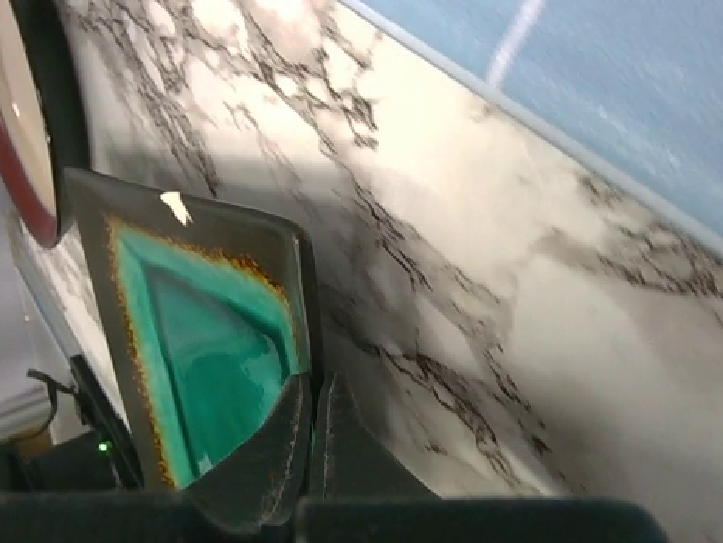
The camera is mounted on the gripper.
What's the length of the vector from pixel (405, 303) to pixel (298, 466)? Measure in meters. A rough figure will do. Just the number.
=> 0.07
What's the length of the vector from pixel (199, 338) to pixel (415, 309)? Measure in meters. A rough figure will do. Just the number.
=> 0.09
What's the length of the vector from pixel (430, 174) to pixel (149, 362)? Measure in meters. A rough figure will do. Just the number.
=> 0.17
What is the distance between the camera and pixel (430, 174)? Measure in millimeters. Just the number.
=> 134
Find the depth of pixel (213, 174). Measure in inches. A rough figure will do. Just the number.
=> 9
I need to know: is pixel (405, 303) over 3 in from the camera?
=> yes
